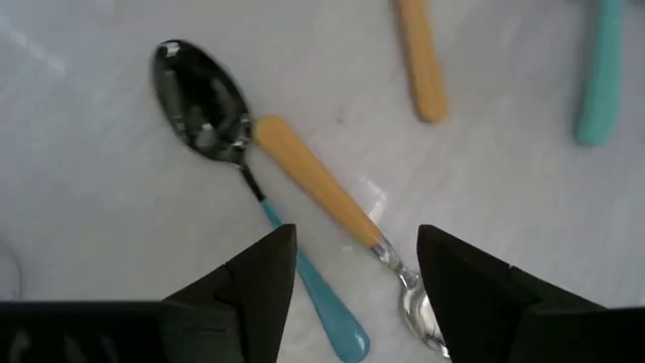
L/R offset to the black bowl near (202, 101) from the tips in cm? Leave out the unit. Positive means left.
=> 7.5
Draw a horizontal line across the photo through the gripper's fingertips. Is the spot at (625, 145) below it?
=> no
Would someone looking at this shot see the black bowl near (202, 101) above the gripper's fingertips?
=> yes
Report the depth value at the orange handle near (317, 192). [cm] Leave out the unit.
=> 19.1
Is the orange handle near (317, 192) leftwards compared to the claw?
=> yes
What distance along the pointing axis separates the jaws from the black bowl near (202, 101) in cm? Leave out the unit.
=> 7.7
